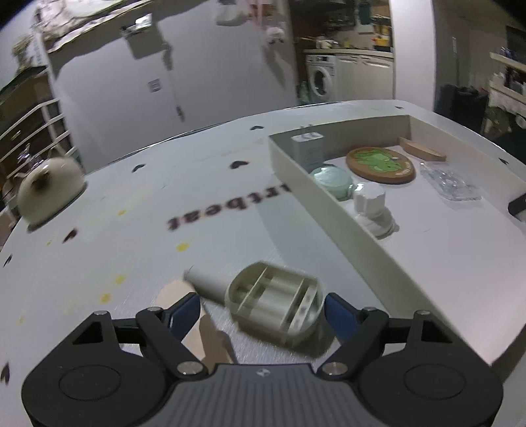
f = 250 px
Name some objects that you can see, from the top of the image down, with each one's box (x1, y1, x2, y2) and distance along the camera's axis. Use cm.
- white washing machine: [306, 55, 338, 103], 228.5 cm
- white power adapter: [291, 132, 325, 173], 28.5 cm
- brown wooden block: [398, 137, 446, 162], 30.6 cm
- round wooden coaster: [346, 147, 416, 184], 28.5 cm
- clear plastic package: [420, 162, 482, 201], 24.8 cm

